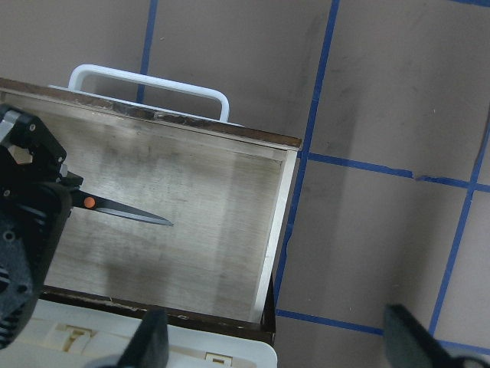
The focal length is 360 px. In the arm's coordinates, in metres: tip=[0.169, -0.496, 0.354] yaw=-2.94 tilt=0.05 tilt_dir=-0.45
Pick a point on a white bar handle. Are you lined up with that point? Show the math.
White bar handle: pixel (82, 70)
Spot straight below the gripper: (268, 226)
Offset right in the picture ~ -0.185 m
Offset up in the picture ~ 0.161 m
Picture right, in the arm's axes = (cos(yaw), sin(yaw)) = (cos(-2.94), sin(-2.94)) = (-0.980, -0.200)
Picture up, in the arm's axes = (-sin(yaw), cos(yaw)) = (0.200, -0.980)
Move = offset right * picture right + offset up * picture up = -0.185 * (-0.980, -0.200) + 0.161 * (0.200, -0.980) = (0.213, -0.121) m
Goal = tip + move = (0.169, -0.496) + (0.213, -0.121) = (0.382, -0.617) m
Length of the move = sqrt(0.213**2 + (-0.121)**2) = 0.245 m
Lined up (within 0.02 m)? 0.245 >= 0.02, so no
